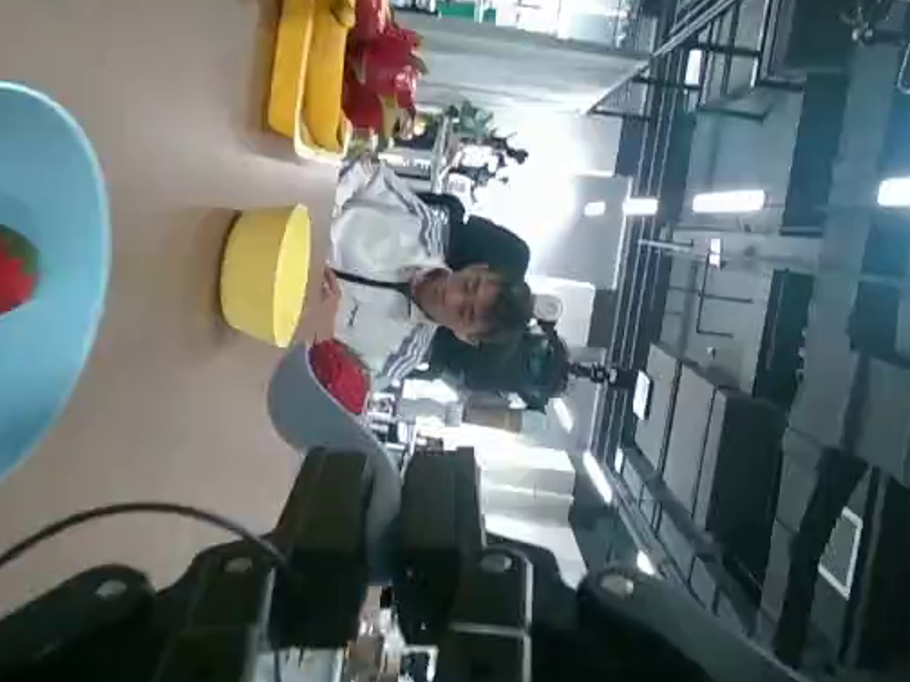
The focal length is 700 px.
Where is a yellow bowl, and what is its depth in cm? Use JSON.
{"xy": [270, 274], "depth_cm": 52.0}
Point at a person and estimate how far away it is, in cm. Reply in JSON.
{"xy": [431, 281], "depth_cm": 169.8}
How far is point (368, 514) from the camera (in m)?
0.12
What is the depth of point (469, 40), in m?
5.64
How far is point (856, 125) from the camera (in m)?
4.19
